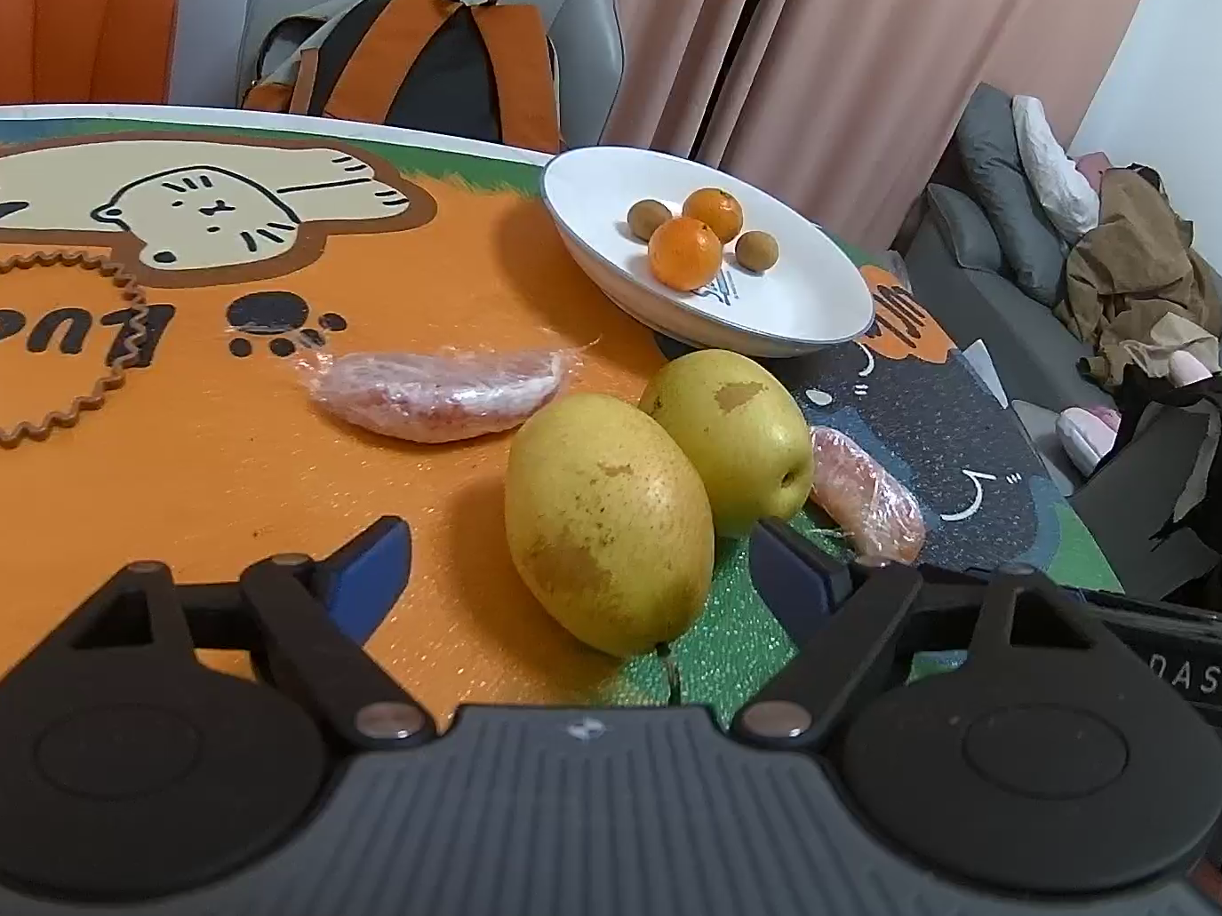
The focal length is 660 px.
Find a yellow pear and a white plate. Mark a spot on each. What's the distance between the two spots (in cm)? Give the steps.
Yellow pear: at (607, 505), depth: about 17.0 cm
White plate: at (814, 300), depth: about 38.7 cm
Offset across the image: about 15.7 cm
Depth offset = 38.7 - 17.0 = 21.7 cm
Straight-line distance = sqrt(offset across the image^2 + depth offset^2) = sqrt(15.7^2 + 21.7^2) = 26.8 cm
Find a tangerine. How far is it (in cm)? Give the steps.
Pixel: (686, 251)
Opposite edges: (648, 254), (722, 254)
Span in the image = 722 - 648 = 74 px
True span: about 4.0 cm
Distance from the camera = focal length * true span / span in the image = 660 * 4.0 / 74 = 35.7 cm
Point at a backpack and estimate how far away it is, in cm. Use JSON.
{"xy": [414, 59], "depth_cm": 63.3}
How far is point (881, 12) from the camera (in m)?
1.41
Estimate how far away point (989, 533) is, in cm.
29.1
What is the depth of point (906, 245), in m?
1.97
